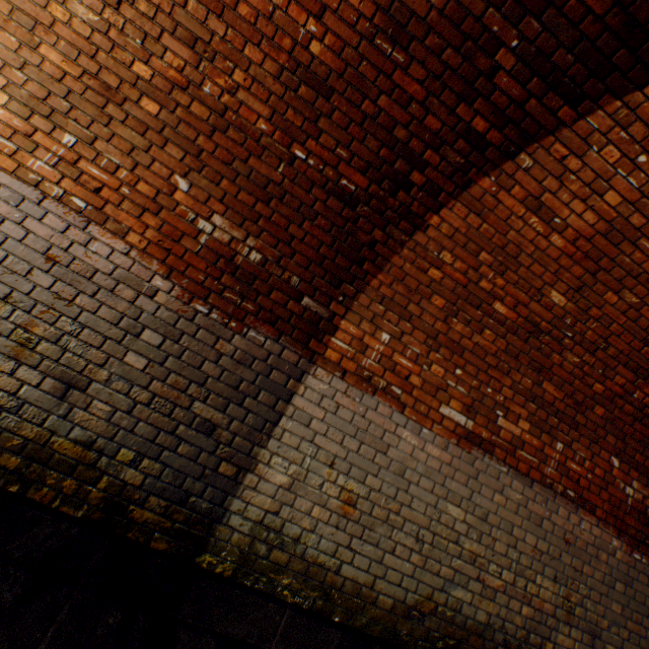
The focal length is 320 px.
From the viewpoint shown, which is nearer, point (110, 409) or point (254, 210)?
point (110, 409)

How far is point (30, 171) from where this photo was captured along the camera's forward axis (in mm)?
2227

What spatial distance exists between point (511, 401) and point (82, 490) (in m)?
3.54

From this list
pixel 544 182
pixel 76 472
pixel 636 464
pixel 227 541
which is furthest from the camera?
pixel 636 464

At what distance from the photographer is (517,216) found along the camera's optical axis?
9.28 ft

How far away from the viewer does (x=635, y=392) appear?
11.3 feet

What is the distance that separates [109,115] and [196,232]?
1.04 metres

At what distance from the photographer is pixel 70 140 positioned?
2.32 meters

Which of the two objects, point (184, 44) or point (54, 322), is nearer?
point (54, 322)

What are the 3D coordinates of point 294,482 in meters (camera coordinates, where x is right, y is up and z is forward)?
(-0.23, -1.19, 2.45)

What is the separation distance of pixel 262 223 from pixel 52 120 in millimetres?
1590

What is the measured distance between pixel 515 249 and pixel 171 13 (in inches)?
130

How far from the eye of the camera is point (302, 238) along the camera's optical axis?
107 inches

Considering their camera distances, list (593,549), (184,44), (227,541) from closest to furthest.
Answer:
(227,541), (184,44), (593,549)

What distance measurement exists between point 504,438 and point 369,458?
4.66ft

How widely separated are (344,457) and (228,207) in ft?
7.23

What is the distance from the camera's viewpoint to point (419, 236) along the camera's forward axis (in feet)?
9.44

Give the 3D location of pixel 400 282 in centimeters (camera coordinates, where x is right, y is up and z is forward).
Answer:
(68, 38, 291)

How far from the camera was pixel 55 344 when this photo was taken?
212 cm

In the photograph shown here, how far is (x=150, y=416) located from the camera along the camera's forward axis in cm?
222

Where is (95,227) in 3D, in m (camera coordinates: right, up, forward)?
(-1.62, 0.69, 2.30)

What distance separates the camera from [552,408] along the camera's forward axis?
10.8 ft
